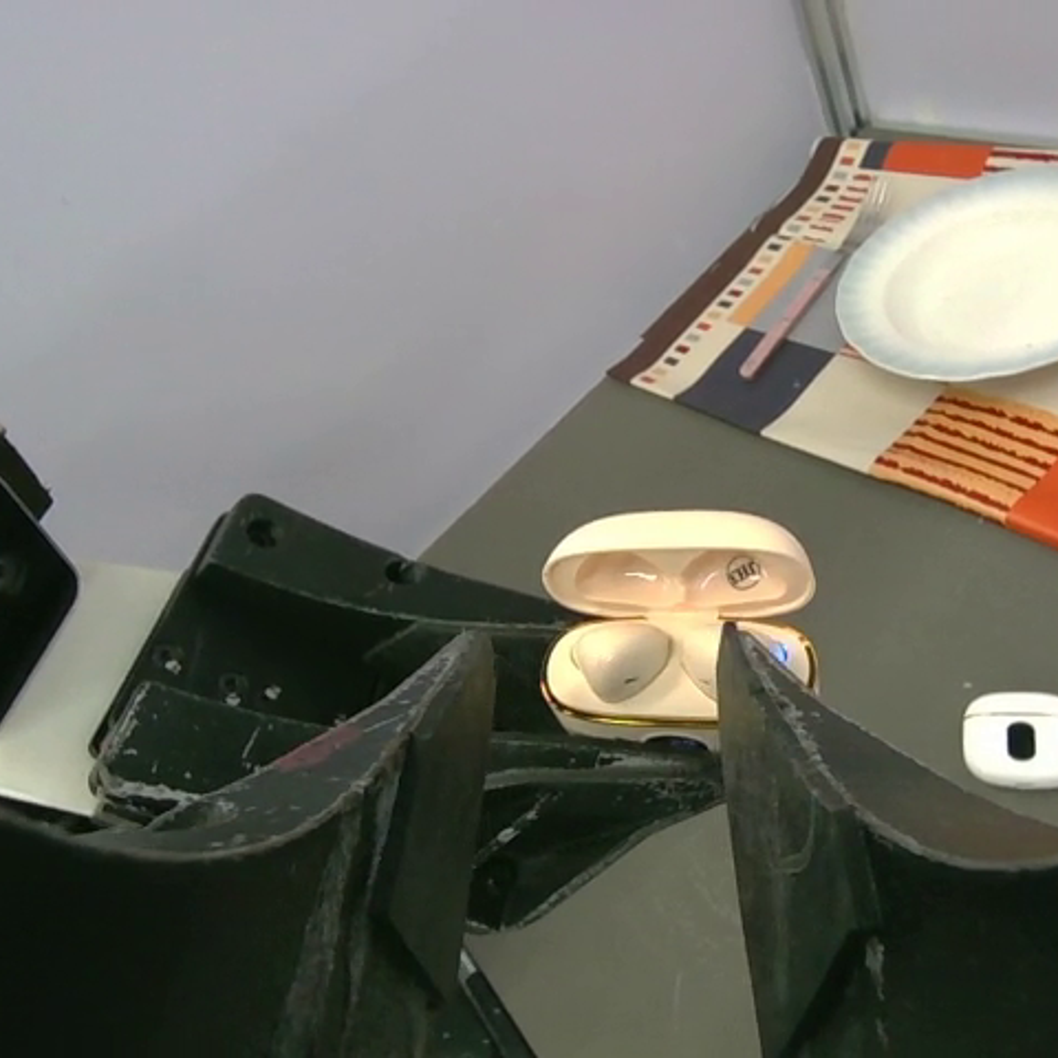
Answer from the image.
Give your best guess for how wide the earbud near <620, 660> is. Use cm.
1.7
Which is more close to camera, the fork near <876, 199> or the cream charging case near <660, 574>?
cream charging case
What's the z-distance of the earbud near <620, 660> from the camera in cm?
16.2
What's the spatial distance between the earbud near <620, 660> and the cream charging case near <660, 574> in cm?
1.9
